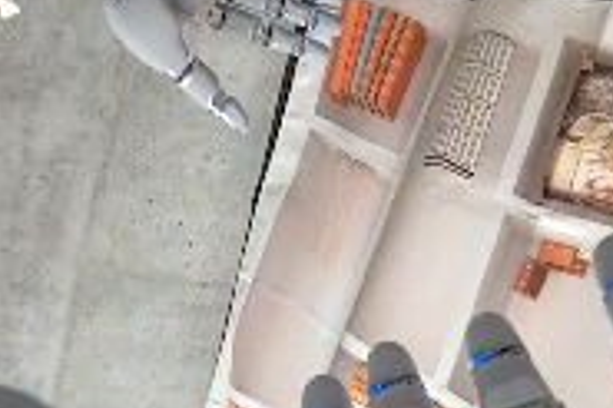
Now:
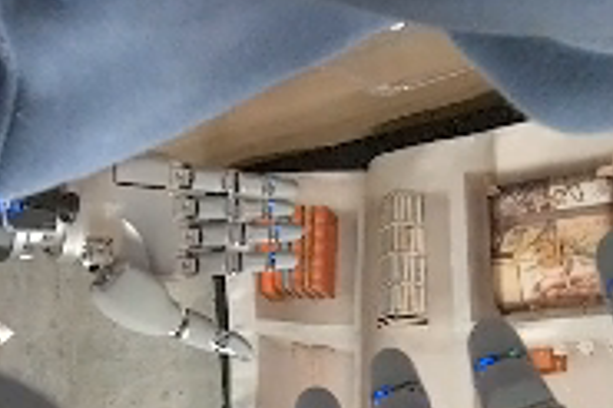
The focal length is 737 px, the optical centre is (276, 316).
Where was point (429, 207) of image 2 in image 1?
[517, 60]
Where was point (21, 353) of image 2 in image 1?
[80, 57]
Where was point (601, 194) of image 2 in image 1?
out of view
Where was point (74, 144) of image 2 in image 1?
out of view
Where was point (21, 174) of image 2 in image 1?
out of view
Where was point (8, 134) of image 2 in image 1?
out of view
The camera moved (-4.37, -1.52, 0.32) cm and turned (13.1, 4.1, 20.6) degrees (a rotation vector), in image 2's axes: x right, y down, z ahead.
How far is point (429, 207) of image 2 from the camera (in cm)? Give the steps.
Same point in image 1: (517, 60)
Lens distortion: small, but non-square pixels can throw off triangulation
Depth by eye ≈ 79.7 cm
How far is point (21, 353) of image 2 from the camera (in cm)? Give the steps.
Same point in image 1: (80, 57)
Lens distortion: small, but non-square pixels can throw off triangulation
Depth by eye ≈ 102.0 cm
